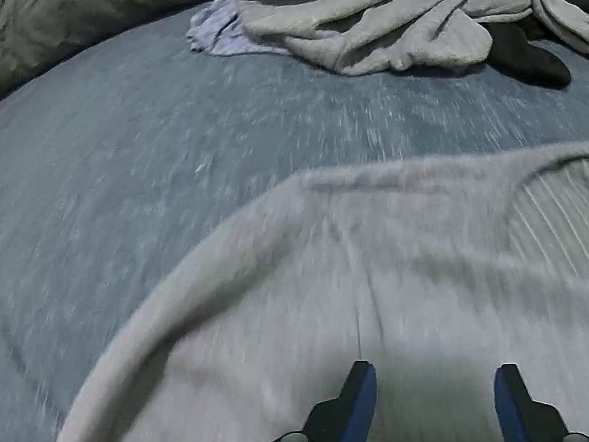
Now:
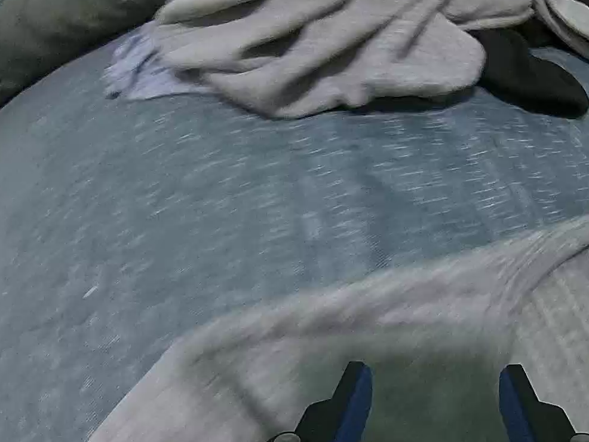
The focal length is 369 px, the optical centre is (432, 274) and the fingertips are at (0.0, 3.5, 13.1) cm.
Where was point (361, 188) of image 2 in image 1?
[406, 118]
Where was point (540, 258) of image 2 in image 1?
[527, 164]
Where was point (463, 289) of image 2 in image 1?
[475, 174]
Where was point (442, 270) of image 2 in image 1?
[462, 160]
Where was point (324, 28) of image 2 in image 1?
[377, 13]
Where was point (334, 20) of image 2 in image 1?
[385, 8]
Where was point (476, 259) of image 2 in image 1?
[483, 158]
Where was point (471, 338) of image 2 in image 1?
[481, 202]
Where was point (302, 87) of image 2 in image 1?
[361, 53]
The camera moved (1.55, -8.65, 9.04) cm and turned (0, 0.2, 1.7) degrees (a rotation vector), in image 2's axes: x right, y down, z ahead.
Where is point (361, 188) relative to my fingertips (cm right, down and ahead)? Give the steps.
In image 1: (406, 118)
Lens distortion: too large to triangulate
Estimated depth ~ 22.3 cm
Right of the camera ~ -4.4 cm
Down from the camera ~ -5.4 cm
Offset = (right, down, depth) - fingertips = (-4.4, -5.4, 22.3) - (0.0, 3.5, 13.1) = (-4.4, -8.9, 9.2) cm
Would closing now pinch that exact spot? no
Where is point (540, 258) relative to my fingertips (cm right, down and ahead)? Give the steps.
In image 1: (527, 164)
Lens distortion: too large to triangulate
Estimated depth ~ 21.0 cm
Right of the camera ~ 6.3 cm
Down from the camera ~ -0.9 cm
Offset = (right, down, depth) - fingertips = (6.3, -0.9, 21.0) - (0.0, 3.5, 13.1) = (6.3, -4.4, 7.9) cm
Would closing now pinch that exact spot? no
